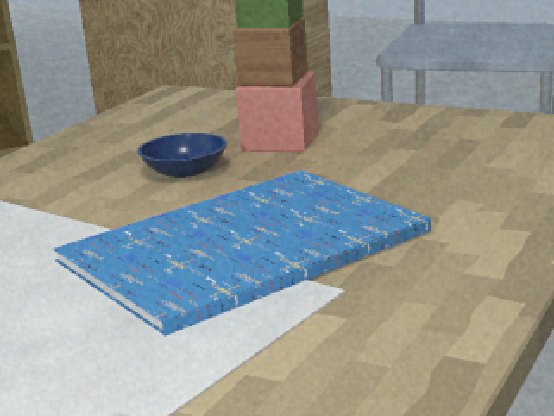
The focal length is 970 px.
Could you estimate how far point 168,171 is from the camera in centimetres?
84.6

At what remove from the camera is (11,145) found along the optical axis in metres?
2.53

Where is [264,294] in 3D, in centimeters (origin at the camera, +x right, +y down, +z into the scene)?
(-0.8, 5.6, 62.7)

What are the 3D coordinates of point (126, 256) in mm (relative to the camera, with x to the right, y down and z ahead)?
(-104, 34, 679)

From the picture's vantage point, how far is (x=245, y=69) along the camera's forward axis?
892 mm

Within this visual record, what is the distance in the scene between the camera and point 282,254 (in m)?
0.66

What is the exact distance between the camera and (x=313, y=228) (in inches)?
27.64

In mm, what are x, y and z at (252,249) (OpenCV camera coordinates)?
(-17, 29, 675)

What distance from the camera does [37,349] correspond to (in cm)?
58.4

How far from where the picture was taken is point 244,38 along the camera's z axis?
34.72 inches

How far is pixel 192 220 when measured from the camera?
0.73m

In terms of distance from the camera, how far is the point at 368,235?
2.242 ft
